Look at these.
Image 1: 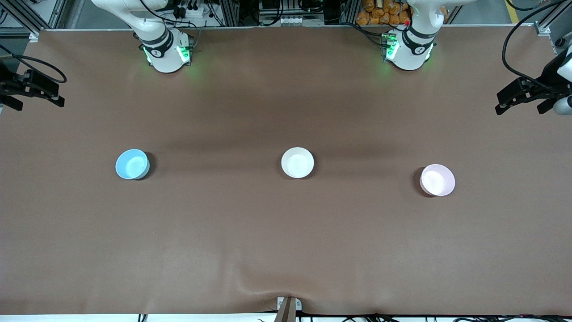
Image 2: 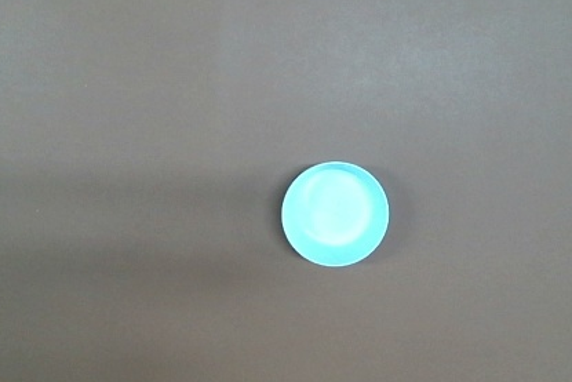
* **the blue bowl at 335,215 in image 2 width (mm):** 125
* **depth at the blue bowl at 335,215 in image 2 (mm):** 629
